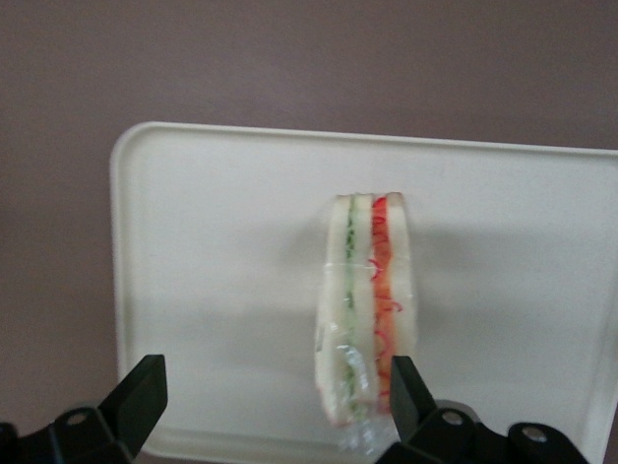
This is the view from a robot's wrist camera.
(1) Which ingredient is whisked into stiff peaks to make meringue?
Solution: egg whites
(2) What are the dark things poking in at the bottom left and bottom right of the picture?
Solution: black gripper fingers
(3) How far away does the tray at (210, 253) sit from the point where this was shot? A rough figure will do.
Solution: ~0.29 m
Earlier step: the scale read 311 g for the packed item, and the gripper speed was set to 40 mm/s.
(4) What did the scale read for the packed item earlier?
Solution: 311 g
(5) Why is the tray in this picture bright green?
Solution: The tray isn't green; it's white or off-white.
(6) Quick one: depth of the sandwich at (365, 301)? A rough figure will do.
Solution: ~0.21 m
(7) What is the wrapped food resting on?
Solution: a white tray
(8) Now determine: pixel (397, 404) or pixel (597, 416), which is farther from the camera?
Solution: Pixel (597, 416)
